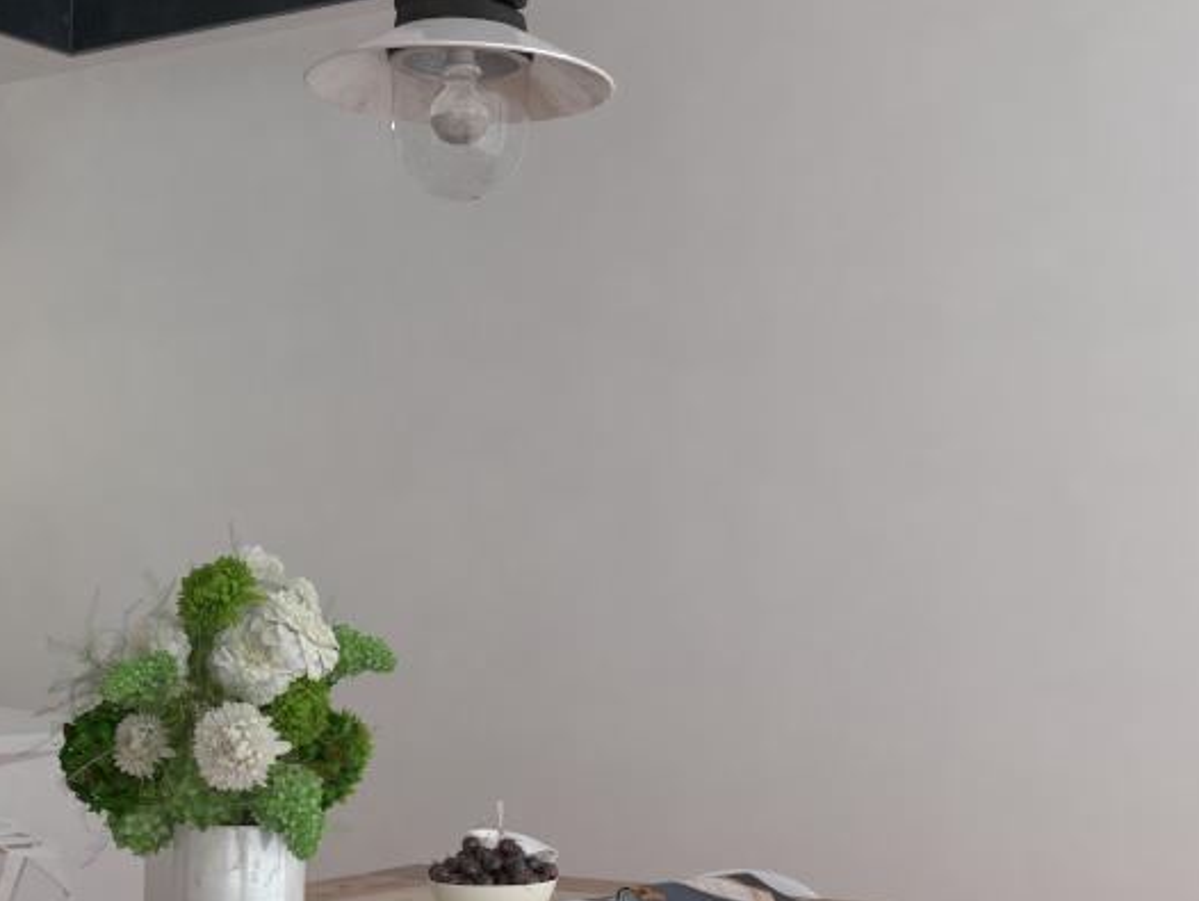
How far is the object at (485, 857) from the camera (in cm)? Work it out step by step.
Endpoints: (429, 869), (558, 869)
Actual size ≈ 14.6 cm
Size in pixels = 558 - 429 = 129 px
Focal length ≈ 2020 px
Distance = focal length · actual size / size in pixels = 2020 · 14.6 / 129 = 228.6 cm
